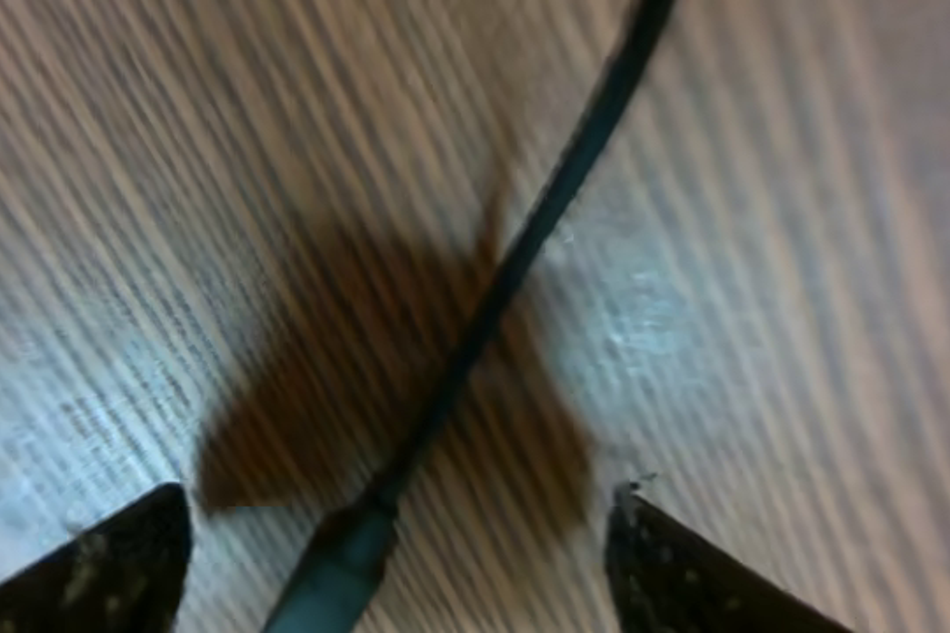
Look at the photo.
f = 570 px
to reach the plug located at <338, 567> the gripper should move how much each direction in its frame
=> Left: 11 millimetres / down: 10 millimetres / back: 1 millimetre
